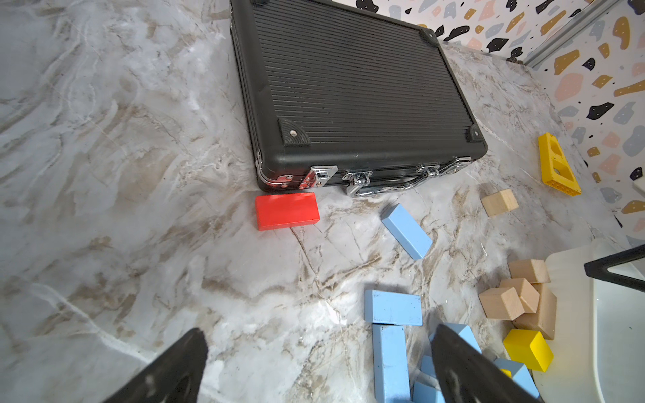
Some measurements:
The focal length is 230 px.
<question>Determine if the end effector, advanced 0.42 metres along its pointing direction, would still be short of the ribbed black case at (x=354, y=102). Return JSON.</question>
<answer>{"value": false}</answer>
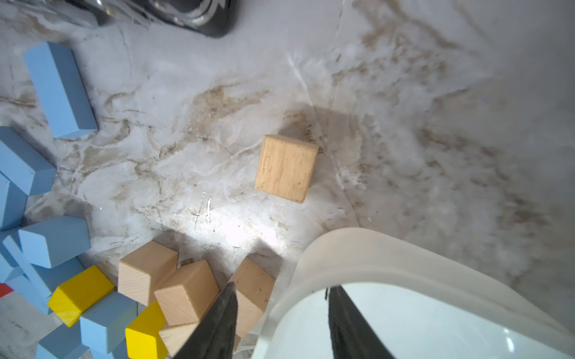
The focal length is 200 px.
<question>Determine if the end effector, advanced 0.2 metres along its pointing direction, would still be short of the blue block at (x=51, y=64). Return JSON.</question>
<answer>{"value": false}</answer>
